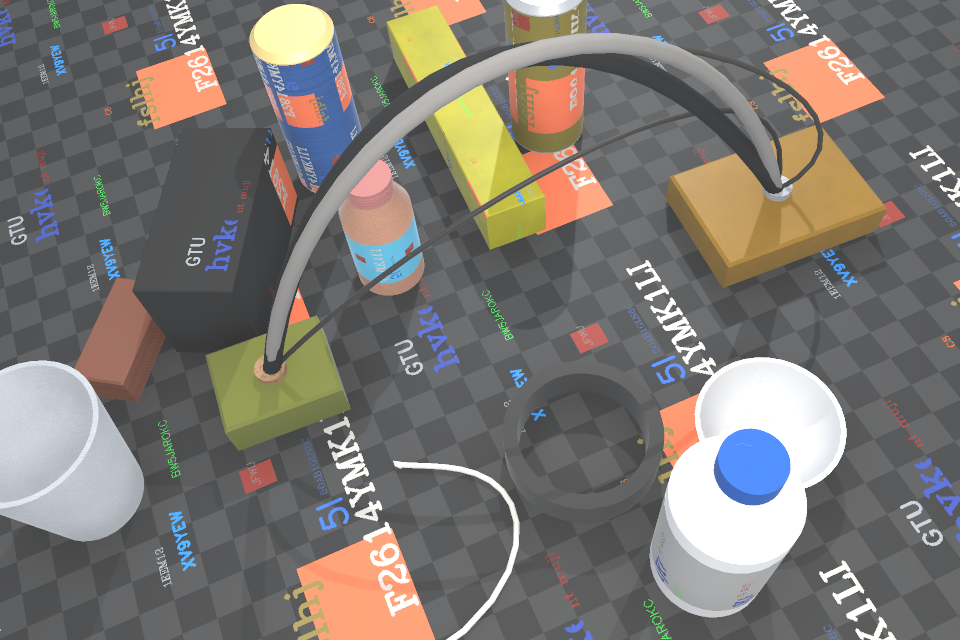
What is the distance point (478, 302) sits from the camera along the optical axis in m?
0.61

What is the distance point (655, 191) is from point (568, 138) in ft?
0.24

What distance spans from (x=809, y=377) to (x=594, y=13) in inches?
14.43

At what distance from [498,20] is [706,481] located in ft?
1.55

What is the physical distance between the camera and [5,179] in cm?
69.8

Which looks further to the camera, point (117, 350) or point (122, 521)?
point (117, 350)

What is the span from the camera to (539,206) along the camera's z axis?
24.04 inches

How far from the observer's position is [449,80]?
38.3 cm

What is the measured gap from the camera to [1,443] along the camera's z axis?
1.696 feet

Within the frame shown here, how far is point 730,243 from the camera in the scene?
1.920 ft

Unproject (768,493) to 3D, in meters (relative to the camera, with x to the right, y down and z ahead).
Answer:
(0.120, 0.072, 0.379)

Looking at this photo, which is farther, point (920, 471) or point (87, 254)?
point (87, 254)

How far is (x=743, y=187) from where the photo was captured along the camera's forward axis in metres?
0.61

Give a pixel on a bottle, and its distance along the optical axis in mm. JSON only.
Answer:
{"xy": [382, 231], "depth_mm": 559}

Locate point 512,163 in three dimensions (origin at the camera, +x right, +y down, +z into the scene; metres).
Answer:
(0.022, -0.106, 0.619)

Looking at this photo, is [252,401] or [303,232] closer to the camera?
[303,232]

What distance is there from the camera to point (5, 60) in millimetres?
767

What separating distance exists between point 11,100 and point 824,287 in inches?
25.28
